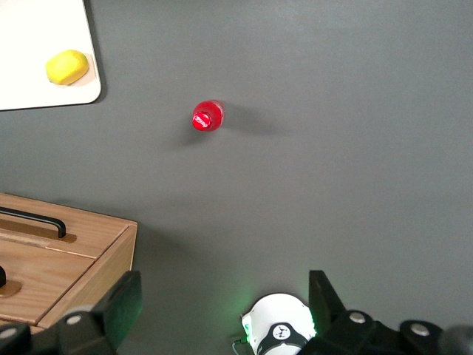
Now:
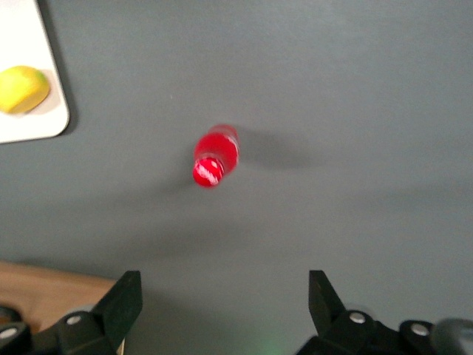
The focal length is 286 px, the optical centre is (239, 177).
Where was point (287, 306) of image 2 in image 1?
[257, 245]
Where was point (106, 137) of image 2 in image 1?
[127, 105]
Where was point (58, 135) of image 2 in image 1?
[91, 103]
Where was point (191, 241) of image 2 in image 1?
[186, 189]
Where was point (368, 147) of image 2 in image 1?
[319, 122]
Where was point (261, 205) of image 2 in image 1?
[240, 162]
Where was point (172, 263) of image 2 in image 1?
[171, 206]
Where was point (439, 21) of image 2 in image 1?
[369, 33]
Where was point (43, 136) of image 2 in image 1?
[80, 102]
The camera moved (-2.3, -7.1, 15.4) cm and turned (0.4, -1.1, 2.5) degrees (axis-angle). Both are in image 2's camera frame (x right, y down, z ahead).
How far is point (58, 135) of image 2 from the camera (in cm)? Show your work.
In image 1: (91, 103)
Lens distortion: small
Corrected for the turn = (91, 103) rotated by (-0.4, 1.1, -2.5) degrees = (95, 112)
Disparity in x = 95 - 58 = 37 px
Pixels from centre = 95 - 239 = -144 px
Depth = (focal length × move right - pixels from centre × move ahead) / disparity = (286 × (-2.3) - (-144) × 15.4) / 37 = (-657.8 - (-2217.6)) / 37 = 1559.8 / 37 = 42.2 cm
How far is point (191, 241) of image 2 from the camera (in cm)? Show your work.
In image 1: (186, 189)
Lens distortion: small
Corrected for the turn = (186, 189) rotated by (-0.4, 1.1, -2.5) degrees = (192, 193)
Disparity in y = 193 - 241 = -48 px
Pixels from centre = 193 - 177 = 16 px
Depth = (focal length × move down - pixels from centre × move ahead) / disparity = (286 × (-7.1) - 16 × 15.4) / (-48) = (-2030.6 - 246.4) / (-48) = -2277 / (-48) = 47.4 cm
